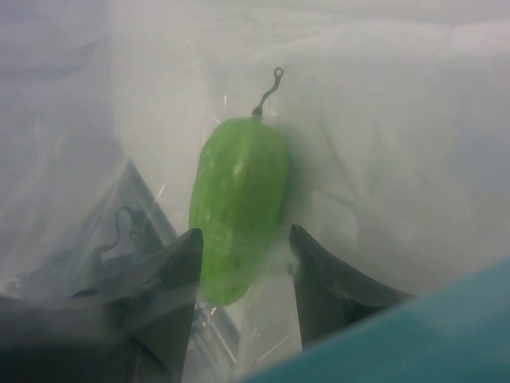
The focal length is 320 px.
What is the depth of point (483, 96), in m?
0.10
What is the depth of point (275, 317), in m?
0.22
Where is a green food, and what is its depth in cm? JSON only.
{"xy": [240, 195], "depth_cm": 16.5}
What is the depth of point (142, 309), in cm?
7.2
